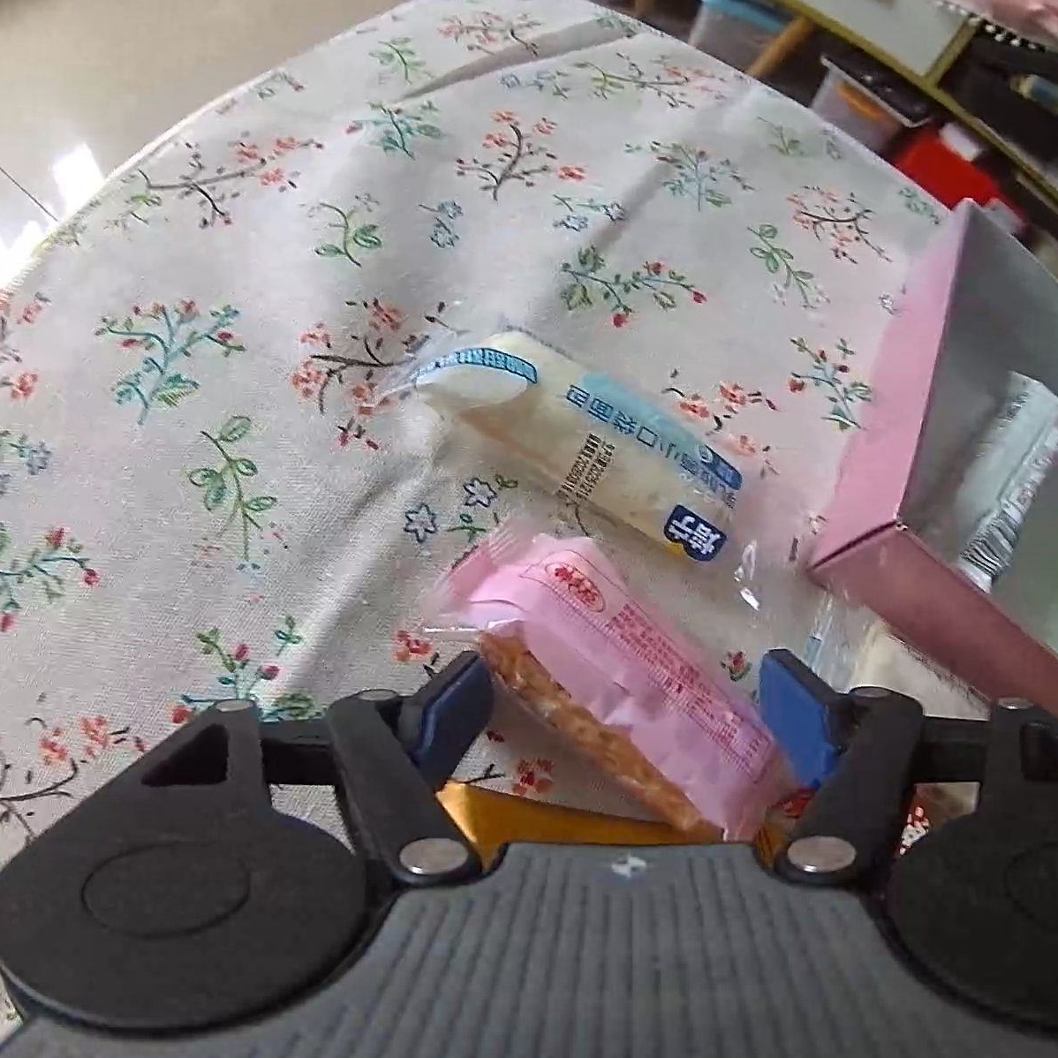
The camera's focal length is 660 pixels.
Input: Would moving the silvery packet at (1021, 476) leftward in the camera view bring it horizontally closer to the pink snack packet at (632, 661)?
[a] yes
[b] no
Output: a
Input: If x runs from the photo's left edge rightward, is the pink snack packet at (632, 661)'s x minus the silvery packet at (1021, 476)'s x negative?
[a] no
[b] yes
Output: b
Input: Suppose the gripper picks items starting from the bottom of the frame and working up. Which of the silvery packet at (1021, 476) or the pink snack packet at (632, 661) does it pick second?
[a] the silvery packet
[b] the pink snack packet
Output: a
